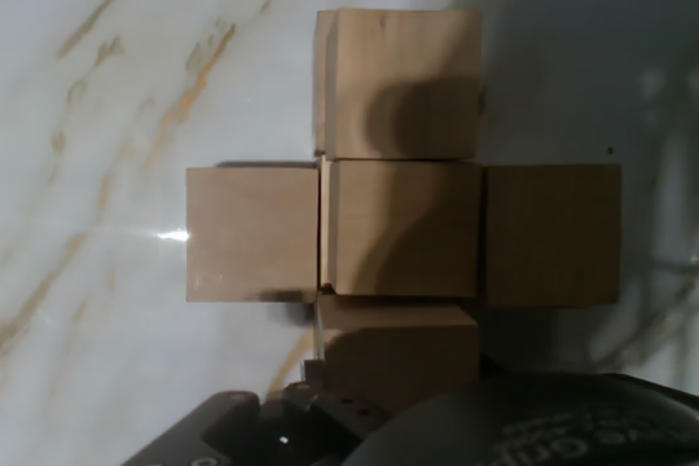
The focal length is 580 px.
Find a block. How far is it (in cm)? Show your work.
Pixel: (251, 205)
Opposite edges: (252, 168), (252, 300)
Size in the image = 300 - 168 = 132 px
Physical size ≈ 5.7 cm
Depth = focal length × physical size / size in the image = 580 × 5.7 / 132 = 25.0 cm
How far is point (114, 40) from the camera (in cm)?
30.3
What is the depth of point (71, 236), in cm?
31.1
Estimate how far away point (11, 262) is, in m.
0.31
